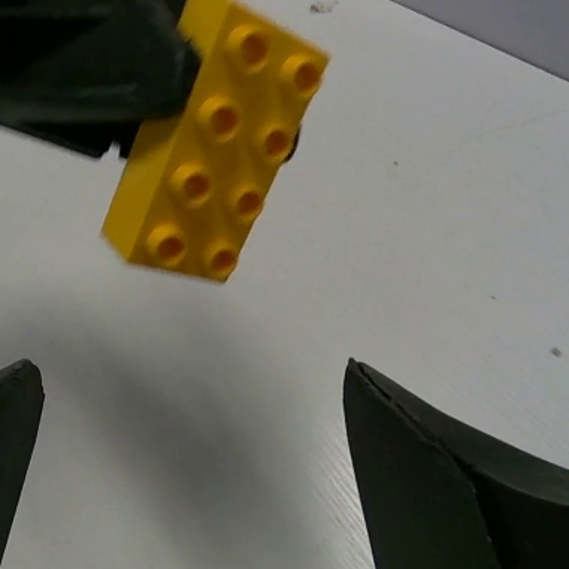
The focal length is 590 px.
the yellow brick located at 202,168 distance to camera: 0.136 m
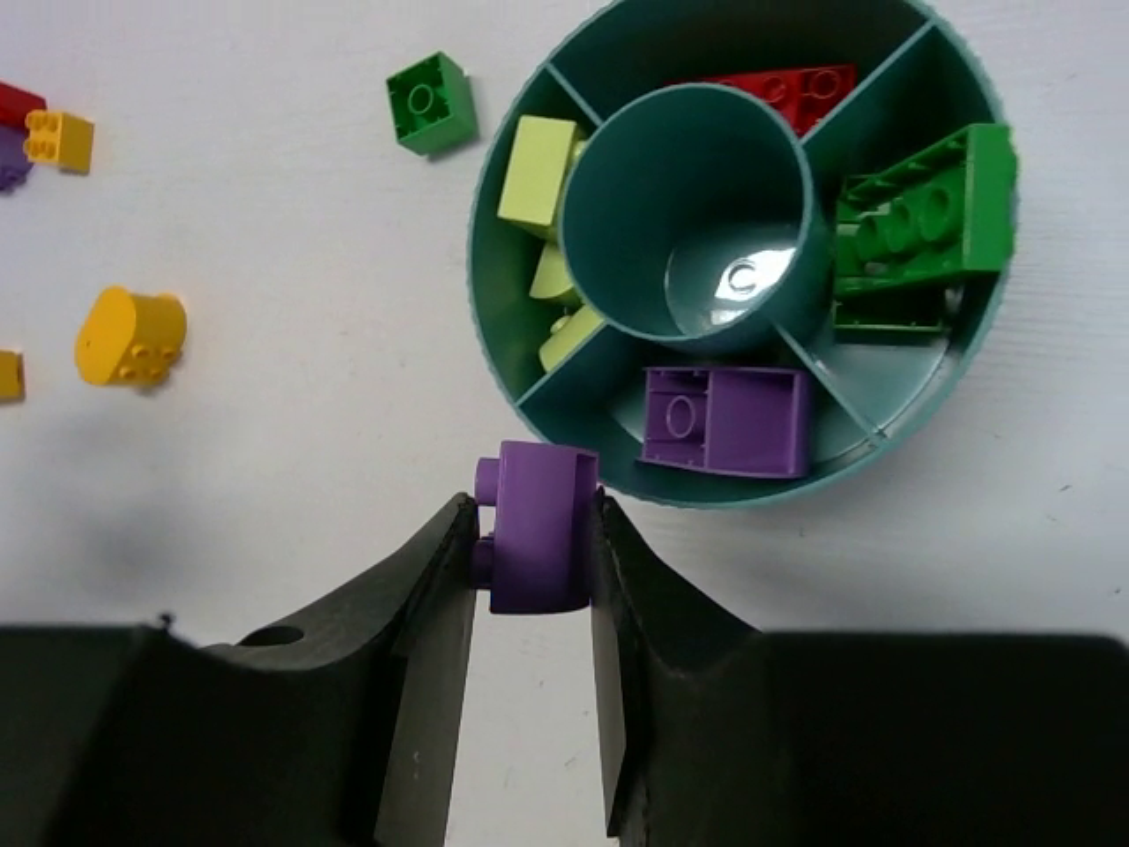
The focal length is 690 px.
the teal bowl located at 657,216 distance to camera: 0.230 m
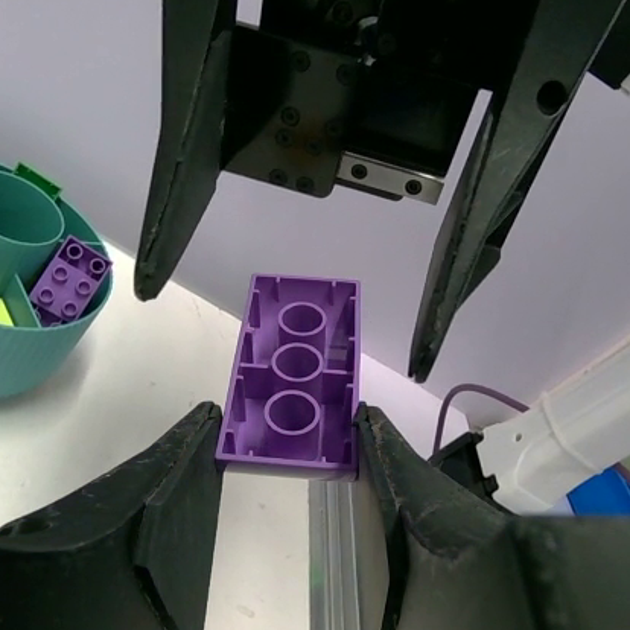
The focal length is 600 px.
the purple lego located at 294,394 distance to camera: 0.146 m
